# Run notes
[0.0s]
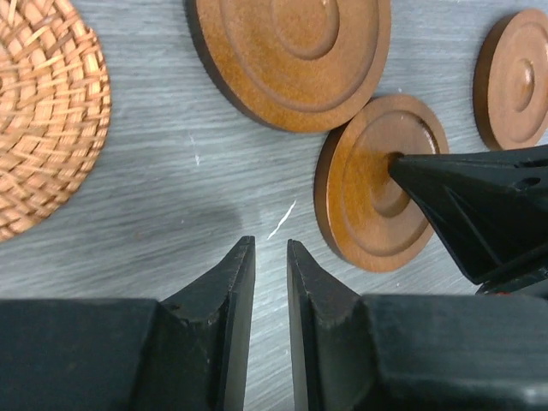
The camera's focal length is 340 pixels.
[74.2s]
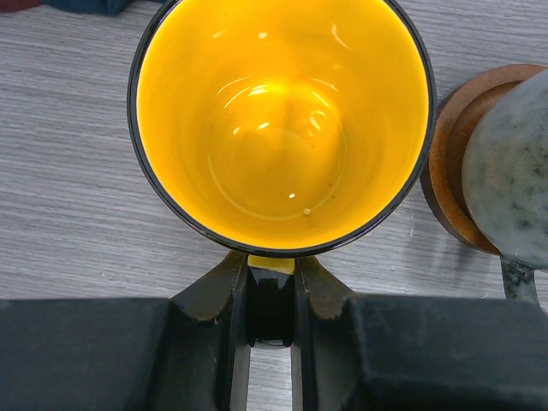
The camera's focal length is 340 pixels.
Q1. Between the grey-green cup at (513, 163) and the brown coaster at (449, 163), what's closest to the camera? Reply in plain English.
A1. Checking the grey-green cup at (513, 163) against the brown coaster at (449, 163), the one with less depth is the grey-green cup.

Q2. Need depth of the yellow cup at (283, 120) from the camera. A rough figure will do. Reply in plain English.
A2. The camera depth at the yellow cup at (283, 120) is 150 millimetres.

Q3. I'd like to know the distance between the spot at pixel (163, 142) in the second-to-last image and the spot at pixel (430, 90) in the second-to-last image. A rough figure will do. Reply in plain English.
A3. The spot at pixel (163, 142) in the second-to-last image and the spot at pixel (430, 90) in the second-to-last image sit about 178 millimetres from each other.

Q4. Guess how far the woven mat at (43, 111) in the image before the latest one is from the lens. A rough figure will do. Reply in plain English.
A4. By my estimate, the woven mat at (43, 111) in the image before the latest one is 115 millimetres from the camera.

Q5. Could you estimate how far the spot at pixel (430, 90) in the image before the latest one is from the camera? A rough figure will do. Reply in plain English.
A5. Looking through the camera, the spot at pixel (430, 90) in the image before the latest one is about 222 millimetres away.

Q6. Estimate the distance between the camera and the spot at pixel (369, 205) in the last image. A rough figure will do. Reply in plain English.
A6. Seen from the camera, the spot at pixel (369, 205) in the last image lies at a depth of 106 millimetres.

